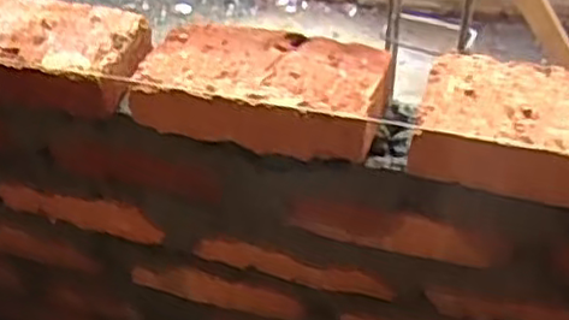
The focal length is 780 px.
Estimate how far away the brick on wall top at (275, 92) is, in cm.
63.9
